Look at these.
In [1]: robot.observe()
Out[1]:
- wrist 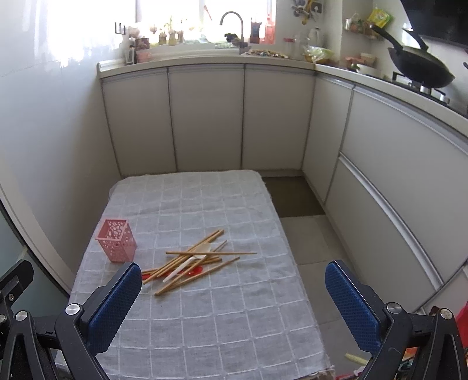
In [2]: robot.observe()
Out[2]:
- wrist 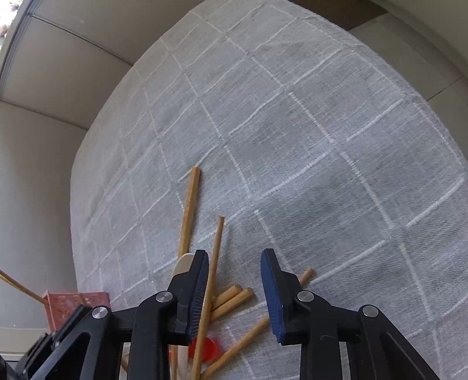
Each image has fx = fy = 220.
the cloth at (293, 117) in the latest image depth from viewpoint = 148 millimetres.
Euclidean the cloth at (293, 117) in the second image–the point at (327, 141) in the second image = 33 millimetres.
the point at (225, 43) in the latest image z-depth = 202 millimetres.
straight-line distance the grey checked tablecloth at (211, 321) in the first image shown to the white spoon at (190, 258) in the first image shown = 169 millimetres.
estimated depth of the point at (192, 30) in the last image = 243 millimetres.
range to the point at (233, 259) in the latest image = 156 millimetres.
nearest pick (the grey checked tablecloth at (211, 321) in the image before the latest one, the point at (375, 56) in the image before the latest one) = The grey checked tablecloth at (211, 321) in the image before the latest one.
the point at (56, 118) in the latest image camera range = 659 millimetres.
